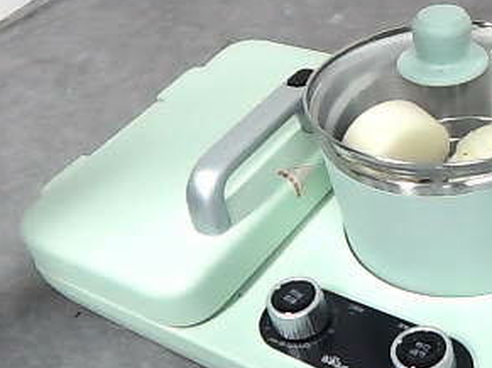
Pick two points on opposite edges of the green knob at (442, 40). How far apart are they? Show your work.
True size ≈ 4.1 cm
Endpoints: (442, 5), (442, 85)
Size in pixels = 85 - 5 = 80 px
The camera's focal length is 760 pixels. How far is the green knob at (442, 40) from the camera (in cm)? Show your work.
Distance = focal length · true size / size in pixels = 760 · 4.1 / 80 = 38.9 cm
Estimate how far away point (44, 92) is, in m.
0.811
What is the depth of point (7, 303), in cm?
58.9
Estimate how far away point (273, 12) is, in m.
0.844
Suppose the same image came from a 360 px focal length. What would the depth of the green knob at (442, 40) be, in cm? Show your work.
Distance = focal length · true size / size in pixels = 360 · 4.1 / 80 = 18.4 cm
